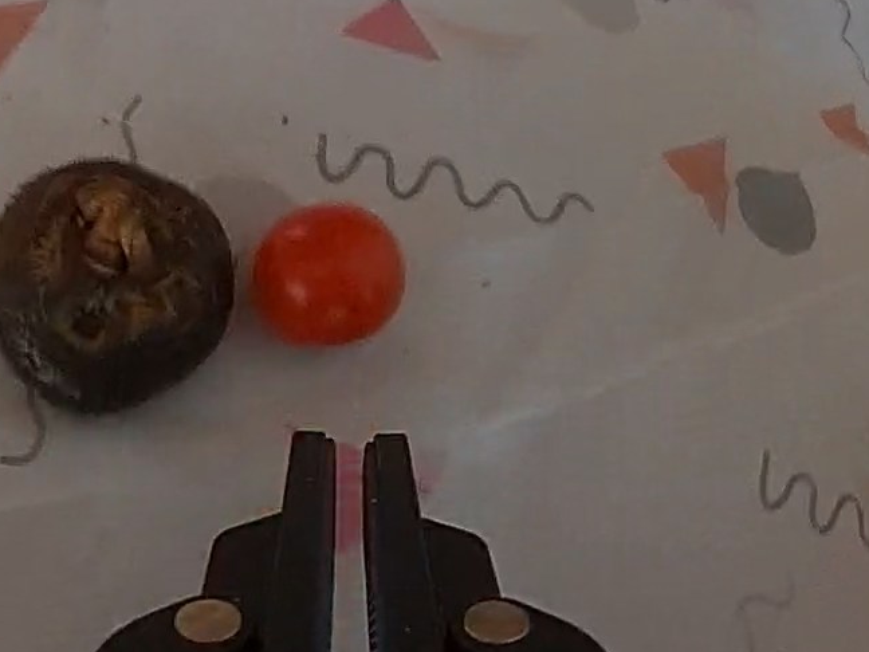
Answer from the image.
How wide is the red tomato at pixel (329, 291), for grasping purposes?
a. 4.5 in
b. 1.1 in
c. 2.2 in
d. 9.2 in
b

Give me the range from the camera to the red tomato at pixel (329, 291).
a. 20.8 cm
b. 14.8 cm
b

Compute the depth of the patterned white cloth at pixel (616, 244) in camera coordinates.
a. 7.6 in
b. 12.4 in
a

